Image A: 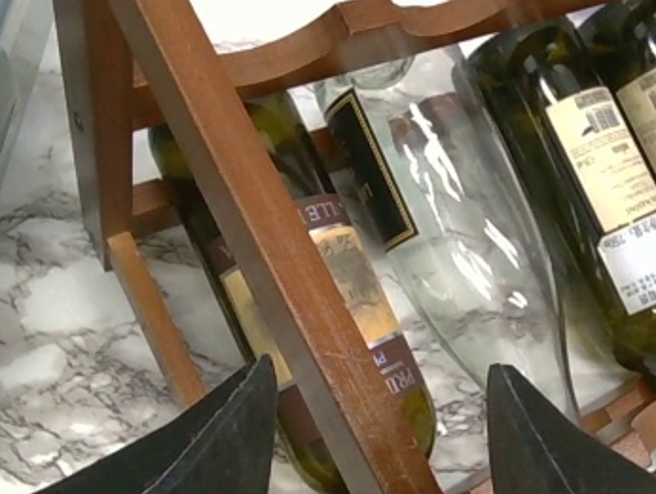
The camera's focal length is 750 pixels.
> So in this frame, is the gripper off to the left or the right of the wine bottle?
Left
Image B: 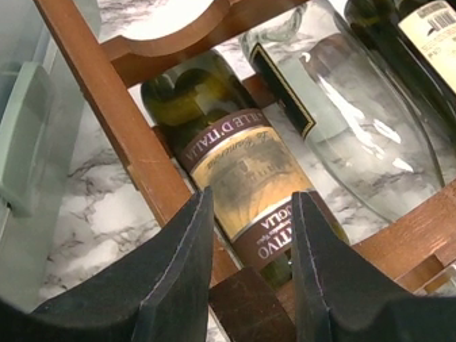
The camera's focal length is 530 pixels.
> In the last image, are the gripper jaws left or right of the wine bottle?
Left
